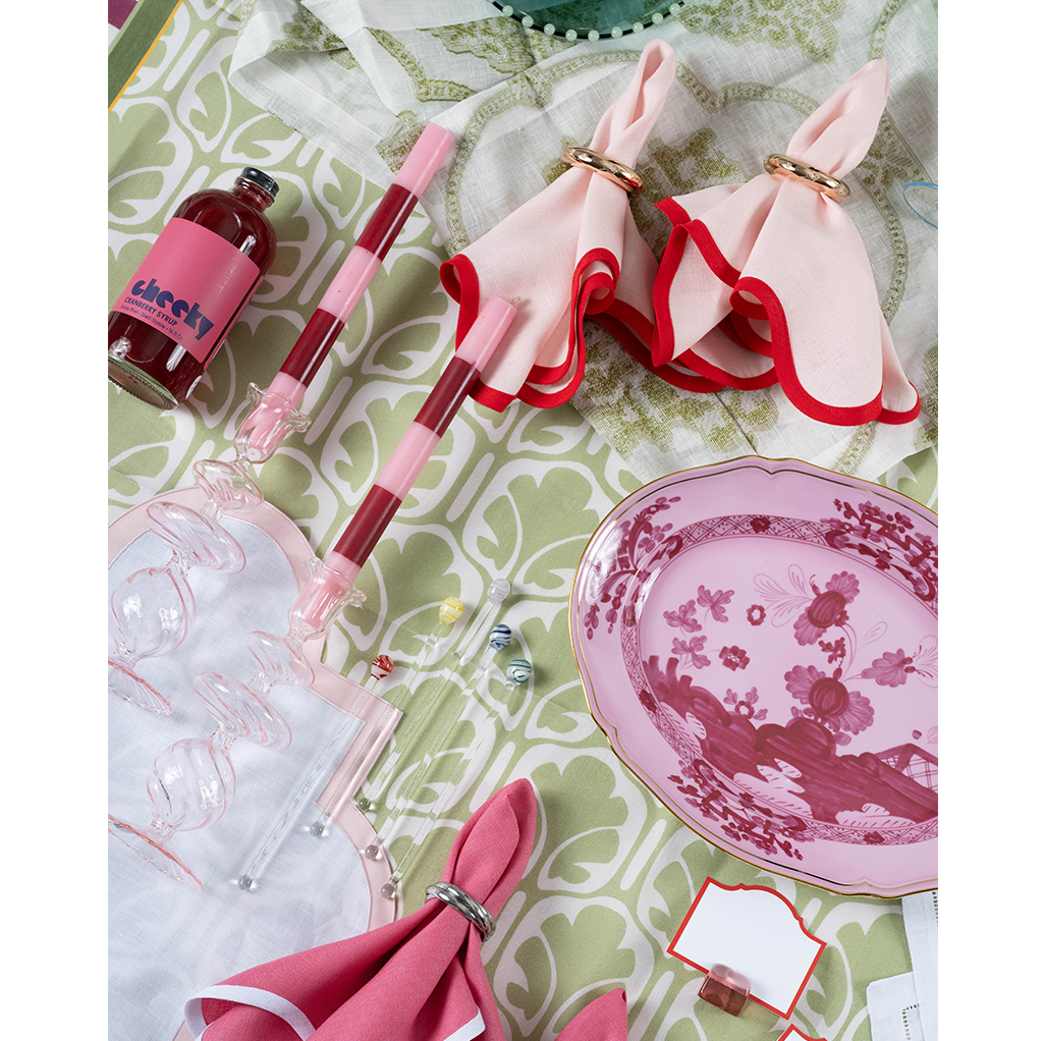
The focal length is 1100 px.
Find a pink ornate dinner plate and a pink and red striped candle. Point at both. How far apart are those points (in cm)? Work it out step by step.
Pink ornate dinner plate: at (773, 666), depth ~ 73.3 cm
Pink and red striped candle: at (362, 265), depth ~ 72.5 cm
Difference in the image plane ~ 38.2 cm
Depth difference = 73.3 - 72.5 = 0.8 cm
Total distance = sqrt(difference in the image plane**2 + depth difference**2) = sqrt(38.2**2 + 0.8**2) = 38.2 cm
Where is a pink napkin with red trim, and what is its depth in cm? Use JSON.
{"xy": [566, 259], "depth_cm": 72.6}
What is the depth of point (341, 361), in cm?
75.6
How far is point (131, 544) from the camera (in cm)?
72.4
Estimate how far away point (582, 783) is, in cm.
72.5
